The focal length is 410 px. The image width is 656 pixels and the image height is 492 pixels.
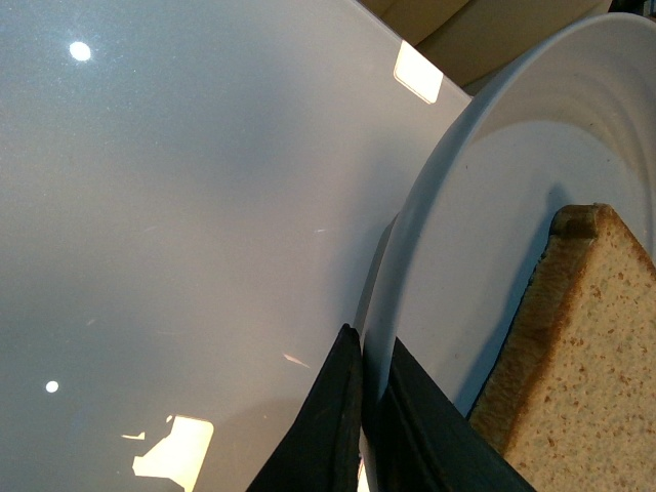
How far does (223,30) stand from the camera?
0.428 metres

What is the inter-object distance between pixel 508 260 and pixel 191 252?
1.071ft

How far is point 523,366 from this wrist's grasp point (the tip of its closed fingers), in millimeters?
62

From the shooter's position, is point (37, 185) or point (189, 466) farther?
point (189, 466)

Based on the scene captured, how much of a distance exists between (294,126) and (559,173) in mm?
360

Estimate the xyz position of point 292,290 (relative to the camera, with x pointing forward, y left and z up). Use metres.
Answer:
(0.455, 0.039, -0.043)

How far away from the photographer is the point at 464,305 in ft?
0.418

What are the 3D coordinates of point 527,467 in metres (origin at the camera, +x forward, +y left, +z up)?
(0.123, -0.061, -0.066)

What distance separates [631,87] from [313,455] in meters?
0.167

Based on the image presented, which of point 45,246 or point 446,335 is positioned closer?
point 446,335

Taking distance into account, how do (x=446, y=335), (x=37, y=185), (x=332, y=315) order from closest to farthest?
(x=446, y=335) → (x=37, y=185) → (x=332, y=315)

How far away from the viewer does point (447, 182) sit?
84 millimetres

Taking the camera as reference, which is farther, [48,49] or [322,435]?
[48,49]

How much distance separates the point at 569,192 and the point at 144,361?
0.362 m

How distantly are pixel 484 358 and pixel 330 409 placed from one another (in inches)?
3.23

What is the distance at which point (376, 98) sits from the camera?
532mm

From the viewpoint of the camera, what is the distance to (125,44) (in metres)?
0.376

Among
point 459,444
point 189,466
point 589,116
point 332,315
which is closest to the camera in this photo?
point 459,444

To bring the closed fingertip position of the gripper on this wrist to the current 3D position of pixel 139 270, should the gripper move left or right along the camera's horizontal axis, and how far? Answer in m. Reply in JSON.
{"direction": "left", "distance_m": 0.181}

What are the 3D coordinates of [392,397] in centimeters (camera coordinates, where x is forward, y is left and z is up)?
(7.6, -1.2, -2.7)

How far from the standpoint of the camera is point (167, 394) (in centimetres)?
38.3

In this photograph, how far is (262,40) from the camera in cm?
45.1

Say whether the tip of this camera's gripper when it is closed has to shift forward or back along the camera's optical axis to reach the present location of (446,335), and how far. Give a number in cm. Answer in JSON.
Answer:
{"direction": "forward", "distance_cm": 2.3}

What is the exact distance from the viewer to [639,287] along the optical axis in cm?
15.1

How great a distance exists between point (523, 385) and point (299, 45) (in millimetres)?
459

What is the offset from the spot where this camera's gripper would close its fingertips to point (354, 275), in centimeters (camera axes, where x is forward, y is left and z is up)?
(39.7, -2.3, -0.7)

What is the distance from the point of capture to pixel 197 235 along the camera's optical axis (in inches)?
15.87
